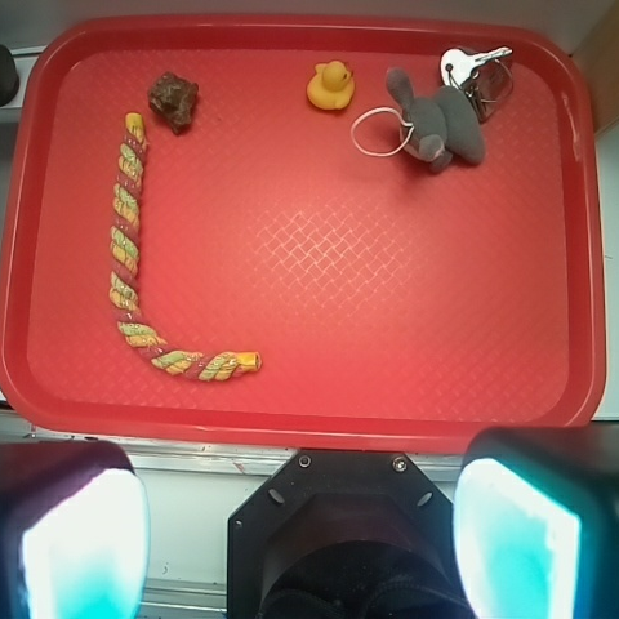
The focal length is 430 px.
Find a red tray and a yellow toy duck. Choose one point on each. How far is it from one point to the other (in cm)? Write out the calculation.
Red tray: pixel (418, 308), depth ≈ 29.2 cm
Yellow toy duck: pixel (329, 90), depth ≈ 29.6 cm
Offset in the image plane ≈ 16.6 cm
Depth offset = 29.6 - 29.2 = 0.4 cm
Straight-line distance = √(offset in the image plane² + depth offset²) = √(16.6² + 0.4²) = 16.6 cm
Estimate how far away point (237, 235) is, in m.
0.301
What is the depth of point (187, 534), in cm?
28.3
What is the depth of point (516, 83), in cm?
31.0
